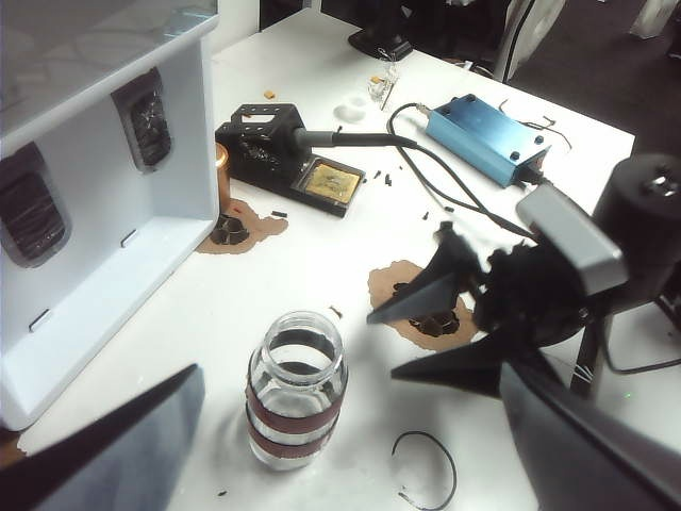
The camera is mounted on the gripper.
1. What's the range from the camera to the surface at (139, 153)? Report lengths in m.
About 0.336 m.
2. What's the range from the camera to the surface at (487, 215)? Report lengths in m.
About 0.566 m.
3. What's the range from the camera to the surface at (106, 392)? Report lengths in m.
About 0.376 m.
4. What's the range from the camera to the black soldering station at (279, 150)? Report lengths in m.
About 0.513 m.
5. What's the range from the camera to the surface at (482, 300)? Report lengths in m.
About 0.340 m.
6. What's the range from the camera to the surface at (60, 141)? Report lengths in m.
About 0.310 m.
